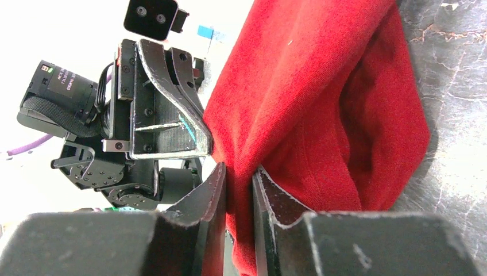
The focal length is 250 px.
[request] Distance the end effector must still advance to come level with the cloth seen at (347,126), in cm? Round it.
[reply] Roughly 3 cm ahead of the tips.
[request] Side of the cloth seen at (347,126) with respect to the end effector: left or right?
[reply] That's right.
